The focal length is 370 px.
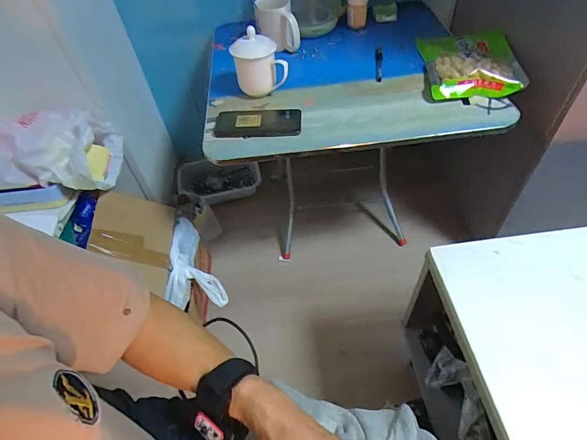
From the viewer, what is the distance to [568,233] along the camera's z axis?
1.871 ft

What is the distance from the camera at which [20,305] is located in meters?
0.251

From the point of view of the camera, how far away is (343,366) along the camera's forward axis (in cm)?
92.2

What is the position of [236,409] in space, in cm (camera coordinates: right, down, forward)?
(-5.4, 17.7, 34.0)

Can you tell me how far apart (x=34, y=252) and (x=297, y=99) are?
1.847 ft

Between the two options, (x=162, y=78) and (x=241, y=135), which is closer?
(x=241, y=135)

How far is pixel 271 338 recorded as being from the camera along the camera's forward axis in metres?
0.957

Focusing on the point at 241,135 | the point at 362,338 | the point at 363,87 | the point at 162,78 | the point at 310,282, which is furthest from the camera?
the point at 162,78

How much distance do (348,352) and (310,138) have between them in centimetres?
55.0

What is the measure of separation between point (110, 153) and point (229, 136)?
1.136ft

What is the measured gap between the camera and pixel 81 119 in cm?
76.1

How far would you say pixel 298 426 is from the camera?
1.074 ft

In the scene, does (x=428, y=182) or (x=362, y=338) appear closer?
(x=362, y=338)

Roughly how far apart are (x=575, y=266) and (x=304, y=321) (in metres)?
0.606

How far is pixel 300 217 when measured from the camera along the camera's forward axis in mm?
1191

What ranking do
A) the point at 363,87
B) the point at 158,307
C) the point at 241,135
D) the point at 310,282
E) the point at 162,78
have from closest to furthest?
the point at 158,307 < the point at 241,135 < the point at 363,87 < the point at 310,282 < the point at 162,78

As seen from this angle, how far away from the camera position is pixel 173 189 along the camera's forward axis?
1239 millimetres

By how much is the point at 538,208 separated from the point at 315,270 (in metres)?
0.585

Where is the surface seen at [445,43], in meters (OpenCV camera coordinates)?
(0.337, -0.393, 0.815)

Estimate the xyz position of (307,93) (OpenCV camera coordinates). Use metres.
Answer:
(0.028, -0.259, 0.748)

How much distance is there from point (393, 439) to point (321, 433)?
0.131 m

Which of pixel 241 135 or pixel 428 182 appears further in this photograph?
pixel 428 182

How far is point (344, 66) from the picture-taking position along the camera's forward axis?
0.877 m
